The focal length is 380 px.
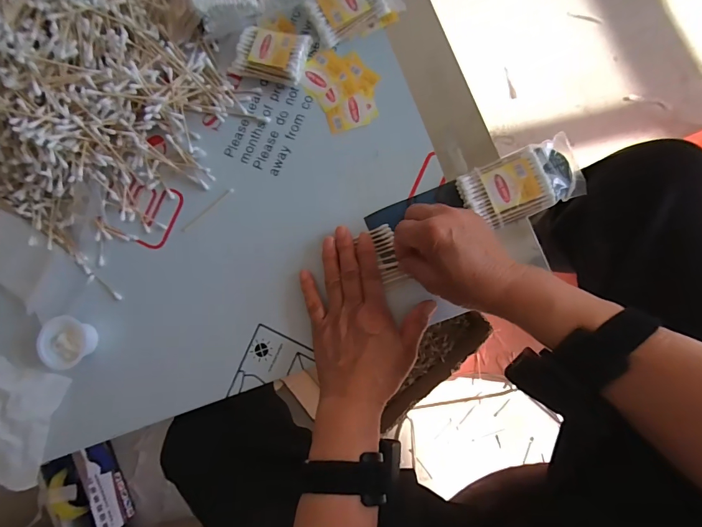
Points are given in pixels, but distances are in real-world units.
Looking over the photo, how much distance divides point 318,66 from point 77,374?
419 millimetres

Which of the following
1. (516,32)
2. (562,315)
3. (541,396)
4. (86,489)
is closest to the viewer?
(562,315)

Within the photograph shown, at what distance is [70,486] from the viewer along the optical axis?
0.743m

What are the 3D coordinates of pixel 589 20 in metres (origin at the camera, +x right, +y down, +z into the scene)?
(0.522, -0.530, 0.831)

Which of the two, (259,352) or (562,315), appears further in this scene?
(259,352)

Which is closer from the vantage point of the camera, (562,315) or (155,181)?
(562,315)

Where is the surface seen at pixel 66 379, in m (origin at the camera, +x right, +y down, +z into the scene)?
(-0.306, 0.125, 0.410)

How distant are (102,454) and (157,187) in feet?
2.451

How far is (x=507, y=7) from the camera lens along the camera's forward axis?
873 mm

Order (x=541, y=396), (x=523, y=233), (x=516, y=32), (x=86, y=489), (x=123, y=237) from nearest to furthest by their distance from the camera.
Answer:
(x=541, y=396)
(x=523, y=233)
(x=123, y=237)
(x=86, y=489)
(x=516, y=32)

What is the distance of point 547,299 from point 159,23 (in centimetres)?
47.8

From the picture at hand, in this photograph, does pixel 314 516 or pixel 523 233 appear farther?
pixel 523 233

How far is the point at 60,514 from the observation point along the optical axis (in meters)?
0.758

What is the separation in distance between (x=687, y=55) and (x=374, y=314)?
0.935 metres

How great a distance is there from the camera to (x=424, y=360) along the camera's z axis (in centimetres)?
77.7

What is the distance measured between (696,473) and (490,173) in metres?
0.260

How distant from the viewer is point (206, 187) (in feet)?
1.344

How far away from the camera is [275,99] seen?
0.416 meters

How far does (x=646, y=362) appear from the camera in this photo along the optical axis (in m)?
0.229

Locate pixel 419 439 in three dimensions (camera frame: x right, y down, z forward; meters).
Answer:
(0.143, 0.366, 0.792)

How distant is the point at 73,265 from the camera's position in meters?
0.418

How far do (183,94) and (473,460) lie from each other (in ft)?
2.631

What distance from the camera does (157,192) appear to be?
420mm
